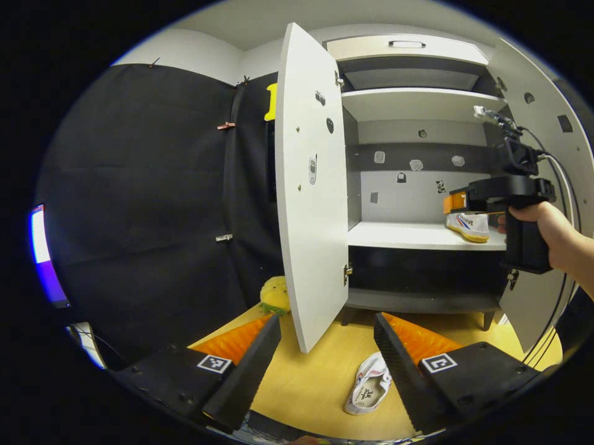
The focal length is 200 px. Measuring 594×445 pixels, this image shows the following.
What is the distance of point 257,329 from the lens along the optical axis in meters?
0.12

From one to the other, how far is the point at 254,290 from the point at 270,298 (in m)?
0.53

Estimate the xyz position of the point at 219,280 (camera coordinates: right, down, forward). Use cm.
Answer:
(-45.0, 36.4, 102.0)

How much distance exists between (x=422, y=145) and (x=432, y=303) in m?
0.59

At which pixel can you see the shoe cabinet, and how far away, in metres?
(426,105), 0.397 metres

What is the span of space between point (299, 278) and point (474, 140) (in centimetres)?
76.0

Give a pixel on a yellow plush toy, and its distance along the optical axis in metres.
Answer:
(275, 295), 0.663 metres

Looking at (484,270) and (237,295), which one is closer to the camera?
(484,270)

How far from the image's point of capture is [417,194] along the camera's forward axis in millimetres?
601

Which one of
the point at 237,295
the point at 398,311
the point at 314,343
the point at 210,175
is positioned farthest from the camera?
the point at 237,295

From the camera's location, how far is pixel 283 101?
22.1cm

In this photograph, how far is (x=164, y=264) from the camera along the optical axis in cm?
77.4

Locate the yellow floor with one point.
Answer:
[321,383]

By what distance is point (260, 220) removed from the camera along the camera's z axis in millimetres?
1063

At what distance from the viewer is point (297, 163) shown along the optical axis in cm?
26.5

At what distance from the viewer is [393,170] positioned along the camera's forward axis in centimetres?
62.8

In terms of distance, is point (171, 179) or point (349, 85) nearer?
point (349, 85)

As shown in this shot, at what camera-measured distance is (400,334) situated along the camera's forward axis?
0.10 m

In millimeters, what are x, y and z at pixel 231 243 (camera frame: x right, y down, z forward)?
(-384, 137, 1095)

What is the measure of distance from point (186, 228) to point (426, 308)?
103.4 cm
